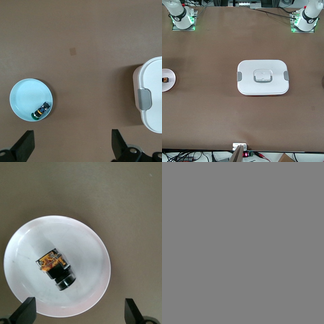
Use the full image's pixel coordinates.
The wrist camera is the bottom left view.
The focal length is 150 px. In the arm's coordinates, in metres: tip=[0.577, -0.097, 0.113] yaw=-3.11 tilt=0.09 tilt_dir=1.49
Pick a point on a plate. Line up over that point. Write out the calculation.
Plate: pixel (94, 250)
Where the gripper would land: (85, 267)
Offset right in the image ≈ 0.017 m
Offset up in the image ≈ 0.031 m
Image right, in the arm's axes = (cos(yaw), sin(yaw)) = (cos(-3.11), sin(-3.11)) = (-1.000, -0.032)
Image up, in the arm's axes = (-sin(yaw), cos(yaw)) = (0.032, -1.000)
Move = offset right · image right + offset up · image up = 0.017 · (-1.000, -0.032) + 0.031 · (0.032, -1.000) = (-0.016, -0.032) m
Target = tip + move = (0.577, -0.097) + (-0.016, -0.032) = (0.561, -0.129) m
Length of the move = √((-0.016)² + (-0.032)²) = 0.036 m
Lined up already (within 0.02 m)? 0.036 ≥ 0.02, so no
